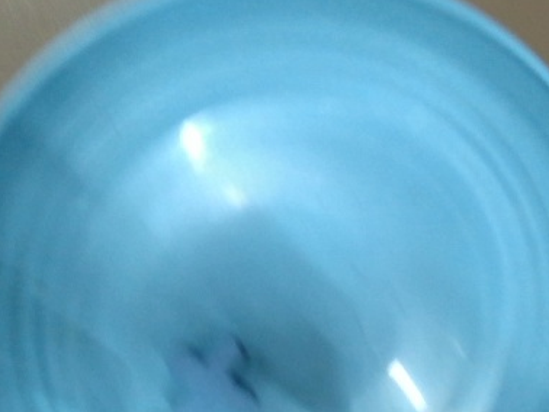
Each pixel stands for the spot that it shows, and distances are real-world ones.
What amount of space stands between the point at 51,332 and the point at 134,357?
0.97 inches

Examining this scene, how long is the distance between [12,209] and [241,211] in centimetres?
6.3

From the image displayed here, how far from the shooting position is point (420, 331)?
0.571 ft

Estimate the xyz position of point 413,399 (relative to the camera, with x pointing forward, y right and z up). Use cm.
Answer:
(17.4, 4.5, -6.2)

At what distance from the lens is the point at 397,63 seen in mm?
167

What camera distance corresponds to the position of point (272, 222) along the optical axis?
0.172m

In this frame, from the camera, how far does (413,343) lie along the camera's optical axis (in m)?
0.174

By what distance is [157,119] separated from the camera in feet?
0.548

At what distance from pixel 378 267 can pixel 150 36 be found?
0.094 m

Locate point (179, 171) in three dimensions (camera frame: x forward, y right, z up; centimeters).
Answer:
(17.0, -2.8, 1.0)

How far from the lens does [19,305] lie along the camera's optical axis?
0.161 meters

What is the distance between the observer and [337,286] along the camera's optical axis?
0.173 metres

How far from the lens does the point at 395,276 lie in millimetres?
174

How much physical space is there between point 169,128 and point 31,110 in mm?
36

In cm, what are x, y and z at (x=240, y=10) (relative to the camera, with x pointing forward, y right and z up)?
(16.1, -0.9, 5.4)

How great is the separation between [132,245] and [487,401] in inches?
4.79

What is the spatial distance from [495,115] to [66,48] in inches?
4.77

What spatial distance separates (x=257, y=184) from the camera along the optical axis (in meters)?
0.172
